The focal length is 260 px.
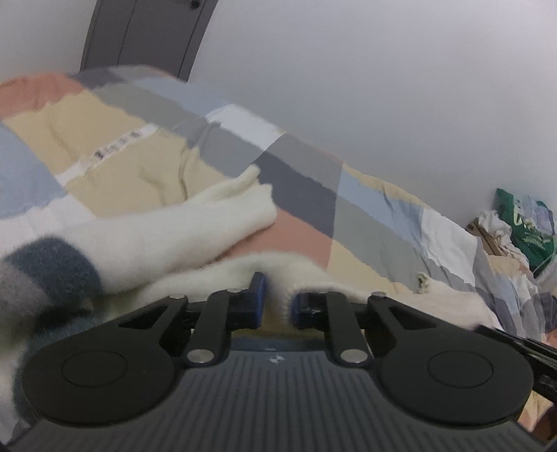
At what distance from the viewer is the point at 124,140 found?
373 mm

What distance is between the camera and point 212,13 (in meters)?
1.005

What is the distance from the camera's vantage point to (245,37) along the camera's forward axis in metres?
1.056

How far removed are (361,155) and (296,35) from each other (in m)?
0.693

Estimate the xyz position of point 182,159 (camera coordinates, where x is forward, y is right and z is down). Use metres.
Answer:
(0.396, -0.155, -0.104)

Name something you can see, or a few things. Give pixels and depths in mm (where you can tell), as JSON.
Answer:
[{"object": "cream knitted sweater", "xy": [173, 236]}, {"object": "patchwork quilt", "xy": [122, 167], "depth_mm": 326}]

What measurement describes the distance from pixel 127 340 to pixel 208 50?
4.786ft

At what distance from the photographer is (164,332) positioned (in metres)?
0.071

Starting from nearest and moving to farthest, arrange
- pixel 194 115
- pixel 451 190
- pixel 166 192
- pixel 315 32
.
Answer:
pixel 166 192 → pixel 194 115 → pixel 315 32 → pixel 451 190

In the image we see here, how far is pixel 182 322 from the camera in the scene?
0.267 ft

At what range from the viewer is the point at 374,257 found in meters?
0.411

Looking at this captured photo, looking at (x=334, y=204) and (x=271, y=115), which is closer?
(x=334, y=204)

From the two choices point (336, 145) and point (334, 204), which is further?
point (336, 145)

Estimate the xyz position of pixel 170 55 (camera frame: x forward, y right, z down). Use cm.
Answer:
(116.2, -60.9, -95.7)

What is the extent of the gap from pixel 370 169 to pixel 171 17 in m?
1.406

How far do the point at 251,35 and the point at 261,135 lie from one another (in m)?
0.843

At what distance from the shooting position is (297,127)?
49.23 inches

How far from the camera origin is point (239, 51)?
110.4cm
